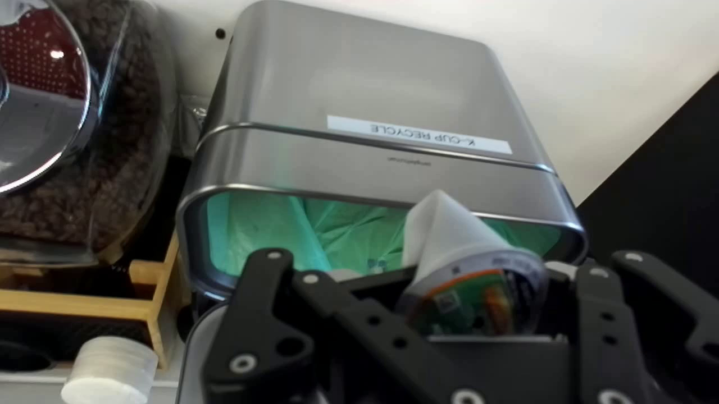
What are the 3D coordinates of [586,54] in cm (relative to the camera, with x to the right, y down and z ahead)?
(21.0, -13.9, 38.6)

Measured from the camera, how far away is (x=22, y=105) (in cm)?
22.2

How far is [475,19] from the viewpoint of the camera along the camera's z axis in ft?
1.169

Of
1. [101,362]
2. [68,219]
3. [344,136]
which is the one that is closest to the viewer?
[344,136]

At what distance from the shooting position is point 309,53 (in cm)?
29.0

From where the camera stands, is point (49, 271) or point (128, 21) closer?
point (128, 21)

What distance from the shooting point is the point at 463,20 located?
0.356 m

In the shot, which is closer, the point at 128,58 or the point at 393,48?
the point at 128,58

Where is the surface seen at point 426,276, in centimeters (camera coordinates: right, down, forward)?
(2.0, 2.2, 12.6)

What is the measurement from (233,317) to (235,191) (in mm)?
107

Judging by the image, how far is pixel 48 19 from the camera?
0.730 feet

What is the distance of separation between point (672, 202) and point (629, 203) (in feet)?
0.173

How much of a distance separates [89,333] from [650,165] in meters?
0.583

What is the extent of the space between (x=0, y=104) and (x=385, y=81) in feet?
0.729

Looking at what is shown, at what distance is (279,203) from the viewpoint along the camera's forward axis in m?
0.309

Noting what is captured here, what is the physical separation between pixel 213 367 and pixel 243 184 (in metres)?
0.123

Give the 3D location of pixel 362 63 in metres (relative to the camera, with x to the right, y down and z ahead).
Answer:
(0.000, -0.100, 0.296)

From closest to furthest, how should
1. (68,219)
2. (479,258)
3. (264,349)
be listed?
(264,349) → (479,258) → (68,219)

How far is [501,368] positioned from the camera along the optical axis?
87mm

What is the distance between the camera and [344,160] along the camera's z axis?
22.3cm

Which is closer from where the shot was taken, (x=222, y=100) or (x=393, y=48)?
(x=222, y=100)

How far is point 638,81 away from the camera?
412mm

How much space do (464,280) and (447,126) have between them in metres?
0.162
